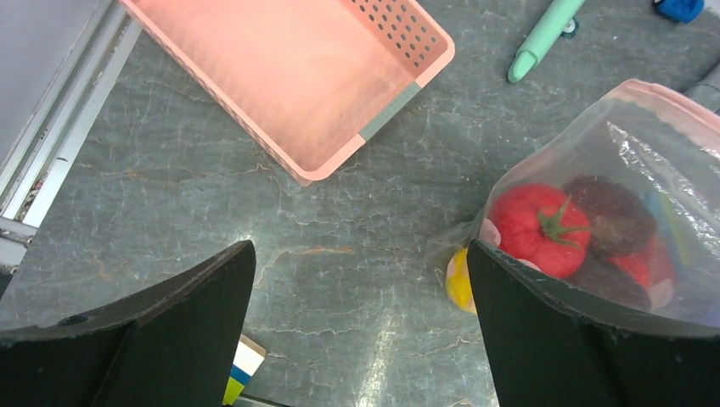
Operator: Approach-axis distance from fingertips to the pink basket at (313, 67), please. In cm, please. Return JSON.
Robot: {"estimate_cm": 30.5}
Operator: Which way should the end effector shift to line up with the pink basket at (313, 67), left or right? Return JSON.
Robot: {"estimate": "left"}
